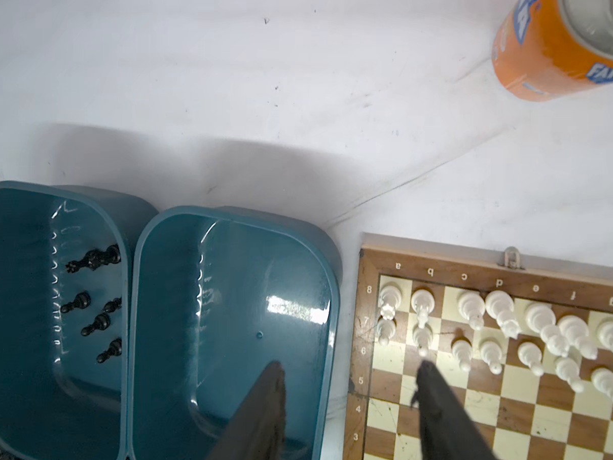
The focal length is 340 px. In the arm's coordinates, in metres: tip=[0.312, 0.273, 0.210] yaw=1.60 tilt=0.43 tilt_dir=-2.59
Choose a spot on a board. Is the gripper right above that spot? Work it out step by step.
Board: at (584, 453)
Going straight down, the gripper lands at: (397, 228)
Error right in the image ≈ 0.144 m
Error up in the image ≈ -0.155 m
Image right, in the arm's axes = (cos(yaw), sin(yaw)) = (cos(1.60), sin(1.60)) = (-0.029, 1.000)
Image up, in the arm's axes = (-sin(yaw), cos(yaw)) = (-1.000, -0.029)
Move = error right * image right + error up * image up = 0.144 * (-0.029, 1.000) + (-0.155) * (-1.000, -0.029) = (0.151, 0.148) m
New position = tip + move = (0.312, 0.273) + (0.151, 0.148) = (0.463, 0.421) m
Distance to move = sqrt(0.151^2 + 0.148^2) = 0.211 m
Lined up (within 0.02 m)? 0.211 >= 0.02, so no
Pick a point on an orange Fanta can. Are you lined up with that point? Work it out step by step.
Orange Fanta can: at (608, 5)
Going straight down, the gripper lands at: (397, 228)
Error right in the image ≈ 0.092 m
Error up in the image ≈ 0.114 m
Image right, in the arm's axes = (cos(yaw), sin(yaw)) = (cos(1.60), sin(1.60)) = (-0.029, 1.000)
Image up, in the arm's axes = (-sin(yaw), cos(yaw)) = (-1.000, -0.029)
Move = error right * image right + error up * image up = 0.092 * (-0.029, 1.000) + 0.114 * (-1.000, -0.029) = (-0.117, 0.089) m
New position = tip + move = (0.312, 0.273) + (-0.117, 0.089) = (0.195, 0.362) m
Distance to move = sqrt((-0.117)^2 + 0.089^2) = 0.147 m
Lined up (within 0.02 m)? 0.147 >= 0.02, so no
